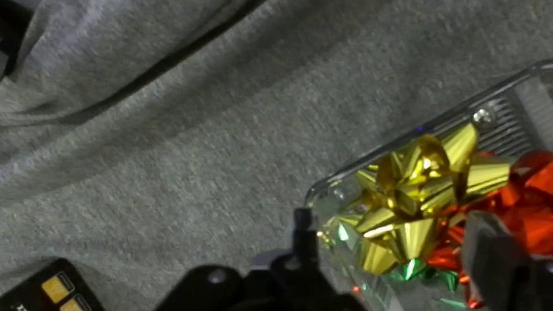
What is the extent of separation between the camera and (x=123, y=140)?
0.913ft

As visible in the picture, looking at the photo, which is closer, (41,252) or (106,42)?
(106,42)

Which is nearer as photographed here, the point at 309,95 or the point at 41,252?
the point at 309,95

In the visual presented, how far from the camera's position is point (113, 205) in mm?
292

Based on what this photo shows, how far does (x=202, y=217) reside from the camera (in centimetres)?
28.0

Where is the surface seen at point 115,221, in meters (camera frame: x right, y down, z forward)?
(-0.096, 0.040, 0.294)

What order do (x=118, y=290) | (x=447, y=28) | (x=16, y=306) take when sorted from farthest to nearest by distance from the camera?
(x=118, y=290)
(x=16, y=306)
(x=447, y=28)

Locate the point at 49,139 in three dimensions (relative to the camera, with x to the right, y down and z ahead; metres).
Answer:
(-0.131, -0.009, 0.291)

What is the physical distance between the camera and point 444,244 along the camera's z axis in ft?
0.547

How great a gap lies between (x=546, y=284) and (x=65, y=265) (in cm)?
28.0

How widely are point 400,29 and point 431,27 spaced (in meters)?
0.014

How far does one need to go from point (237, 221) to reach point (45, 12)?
140 millimetres

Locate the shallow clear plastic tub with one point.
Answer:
(509, 124)

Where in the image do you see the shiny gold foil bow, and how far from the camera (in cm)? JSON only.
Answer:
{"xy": [420, 192], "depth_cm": 16.8}

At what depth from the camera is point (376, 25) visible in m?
0.233

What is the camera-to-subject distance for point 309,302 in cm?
9.9

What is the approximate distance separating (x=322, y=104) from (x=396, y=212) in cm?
9.5

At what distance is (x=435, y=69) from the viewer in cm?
23.0

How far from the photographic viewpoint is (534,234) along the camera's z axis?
0.164 meters
